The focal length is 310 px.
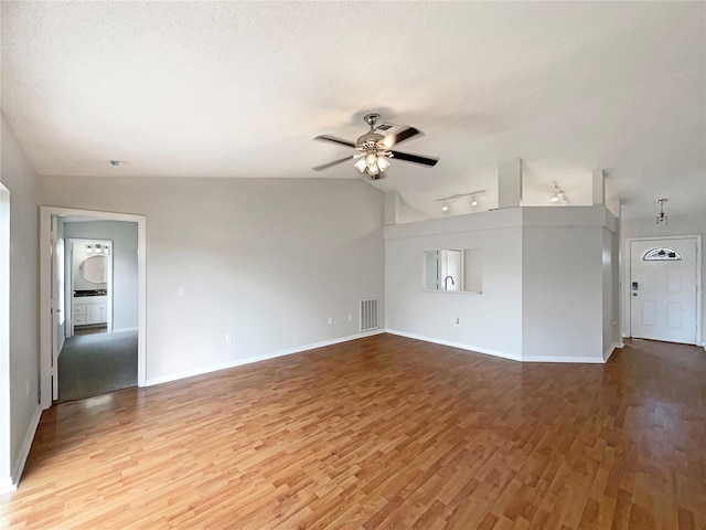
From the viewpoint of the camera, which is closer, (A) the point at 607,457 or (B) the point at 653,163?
(A) the point at 607,457

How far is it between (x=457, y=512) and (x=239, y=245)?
3932 mm

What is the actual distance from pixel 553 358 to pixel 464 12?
4.68m

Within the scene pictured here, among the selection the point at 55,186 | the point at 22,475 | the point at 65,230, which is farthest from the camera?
the point at 65,230

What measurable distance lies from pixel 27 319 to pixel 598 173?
6.86m

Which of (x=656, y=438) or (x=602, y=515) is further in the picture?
(x=656, y=438)

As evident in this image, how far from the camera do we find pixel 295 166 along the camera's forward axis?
412 centimetres

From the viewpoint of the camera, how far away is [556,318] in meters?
4.58

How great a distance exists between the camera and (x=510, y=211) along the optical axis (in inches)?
185

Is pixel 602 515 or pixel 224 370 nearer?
pixel 602 515

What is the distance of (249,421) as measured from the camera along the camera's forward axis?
2.87 metres

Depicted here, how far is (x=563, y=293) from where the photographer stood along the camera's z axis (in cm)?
455

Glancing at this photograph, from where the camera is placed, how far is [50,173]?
3117 millimetres

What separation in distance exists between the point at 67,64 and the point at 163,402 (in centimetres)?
307

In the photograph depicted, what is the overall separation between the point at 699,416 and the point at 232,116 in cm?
505

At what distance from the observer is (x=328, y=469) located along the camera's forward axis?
7.12 ft

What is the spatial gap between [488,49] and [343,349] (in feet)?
14.9

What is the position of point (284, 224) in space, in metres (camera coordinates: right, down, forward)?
(-1.13, -0.66, 5.01)

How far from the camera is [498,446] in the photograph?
8.03 ft

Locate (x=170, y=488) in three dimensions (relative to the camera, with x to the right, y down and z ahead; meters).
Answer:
(-1.18, 1.44, 1.98)

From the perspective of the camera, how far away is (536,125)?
3527 mm

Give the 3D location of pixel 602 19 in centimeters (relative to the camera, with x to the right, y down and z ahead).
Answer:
(145, -142, 177)

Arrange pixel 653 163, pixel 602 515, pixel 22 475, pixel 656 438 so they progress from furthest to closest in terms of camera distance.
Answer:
pixel 653 163 → pixel 656 438 → pixel 22 475 → pixel 602 515
